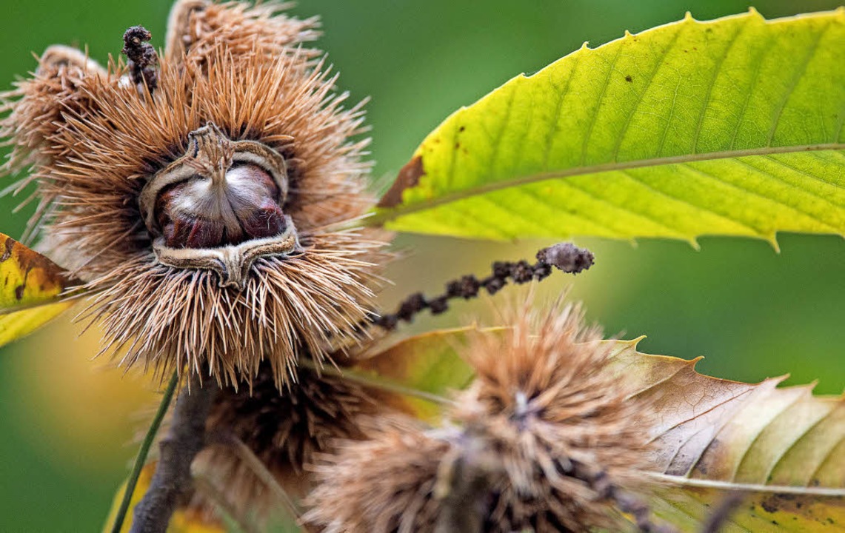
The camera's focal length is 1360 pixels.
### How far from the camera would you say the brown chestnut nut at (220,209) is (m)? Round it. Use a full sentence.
Relative to the camera, the brown chestnut nut at (220,209) sits at a depth of 0.25 m.

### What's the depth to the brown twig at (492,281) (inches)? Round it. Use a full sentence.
The range from the camera to the brown twig at (492,281) is 10 in.

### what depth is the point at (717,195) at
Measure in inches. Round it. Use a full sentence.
The camera sees the point at (717,195) at a depth of 10 in.

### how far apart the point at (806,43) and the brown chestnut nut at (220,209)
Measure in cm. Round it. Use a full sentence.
The straight-line distance between the point at (806,43) and the brown chestnut nut at (220,209) is 11 cm.

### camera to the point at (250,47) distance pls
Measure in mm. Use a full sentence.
The estimated depth of the point at (250,47) from the camera is 272 mm.

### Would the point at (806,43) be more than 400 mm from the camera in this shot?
no

